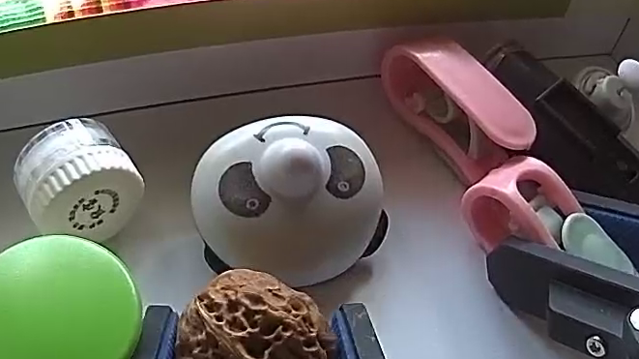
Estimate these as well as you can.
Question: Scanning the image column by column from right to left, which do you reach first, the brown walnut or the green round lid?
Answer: the brown walnut

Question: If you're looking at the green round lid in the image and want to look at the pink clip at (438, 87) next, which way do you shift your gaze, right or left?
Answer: right

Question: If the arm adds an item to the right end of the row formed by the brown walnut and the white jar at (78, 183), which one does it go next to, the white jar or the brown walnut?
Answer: the brown walnut

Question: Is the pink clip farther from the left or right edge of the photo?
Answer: left

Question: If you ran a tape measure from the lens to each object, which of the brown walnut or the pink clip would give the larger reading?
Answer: the pink clip

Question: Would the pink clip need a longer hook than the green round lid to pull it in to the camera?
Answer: yes

